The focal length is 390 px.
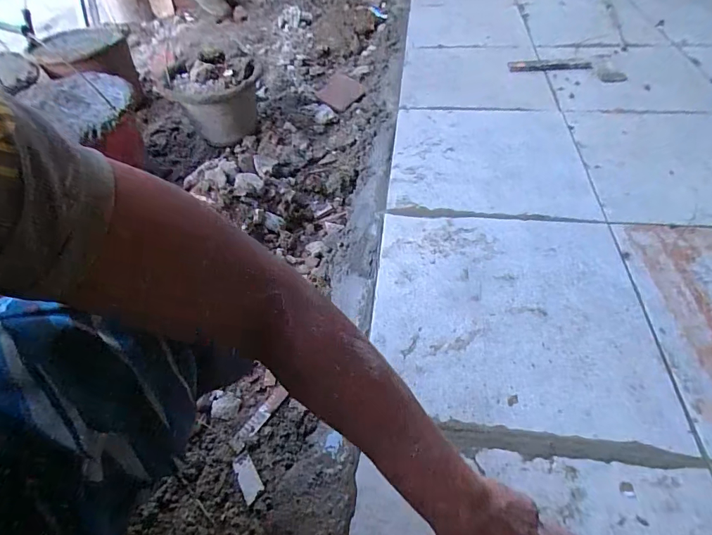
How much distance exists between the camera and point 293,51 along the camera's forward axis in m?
1.411

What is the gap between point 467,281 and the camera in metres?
0.639

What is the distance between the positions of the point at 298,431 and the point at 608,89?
1124mm

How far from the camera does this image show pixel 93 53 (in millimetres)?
1137

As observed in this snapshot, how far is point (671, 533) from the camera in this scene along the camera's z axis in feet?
1.337

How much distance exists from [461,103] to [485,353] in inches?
28.87

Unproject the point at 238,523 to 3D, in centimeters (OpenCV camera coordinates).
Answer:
(-15.0, 32.6, 50.2)

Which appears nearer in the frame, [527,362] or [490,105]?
[527,362]

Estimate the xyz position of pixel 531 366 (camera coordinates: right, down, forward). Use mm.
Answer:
(239, 135, 536)

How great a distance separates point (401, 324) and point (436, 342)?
57 millimetres

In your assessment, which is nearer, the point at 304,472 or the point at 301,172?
the point at 304,472

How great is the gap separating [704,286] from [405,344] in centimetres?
47.8

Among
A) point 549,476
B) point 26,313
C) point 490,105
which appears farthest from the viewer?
point 490,105

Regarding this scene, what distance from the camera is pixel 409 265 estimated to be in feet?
2.184

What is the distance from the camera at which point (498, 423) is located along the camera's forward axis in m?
0.489

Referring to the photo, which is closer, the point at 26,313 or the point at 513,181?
the point at 26,313

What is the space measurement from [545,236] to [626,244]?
0.132m

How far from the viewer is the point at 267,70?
1327 millimetres

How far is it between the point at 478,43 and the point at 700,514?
134.2cm

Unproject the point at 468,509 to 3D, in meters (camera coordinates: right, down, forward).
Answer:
(0.092, 0.196, 0.320)

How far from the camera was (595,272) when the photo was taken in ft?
2.118

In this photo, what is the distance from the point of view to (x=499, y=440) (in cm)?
47.7

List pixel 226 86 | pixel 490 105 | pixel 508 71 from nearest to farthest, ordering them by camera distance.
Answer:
pixel 226 86
pixel 490 105
pixel 508 71
